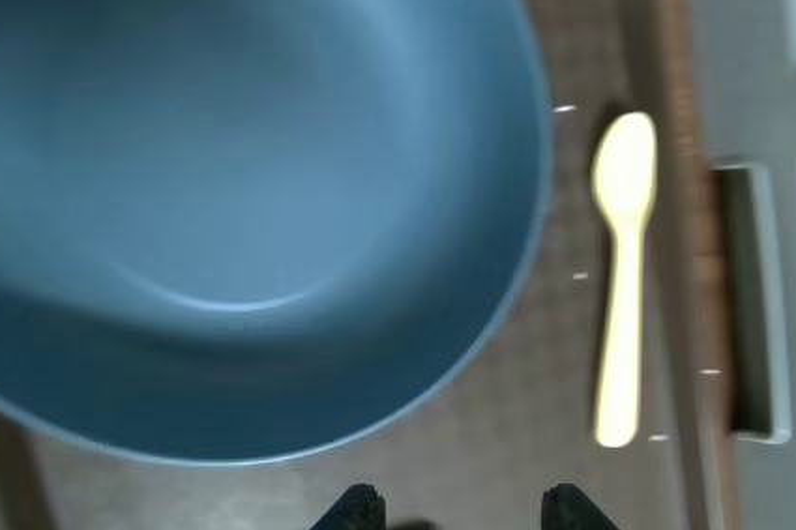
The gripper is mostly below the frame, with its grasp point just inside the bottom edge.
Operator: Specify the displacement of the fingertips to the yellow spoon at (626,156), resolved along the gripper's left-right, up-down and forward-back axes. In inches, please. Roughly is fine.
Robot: 3 to the right, 0 up and 9 forward
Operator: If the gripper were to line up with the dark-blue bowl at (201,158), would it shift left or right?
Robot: left
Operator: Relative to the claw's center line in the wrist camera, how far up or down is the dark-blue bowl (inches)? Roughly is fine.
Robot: 1 up
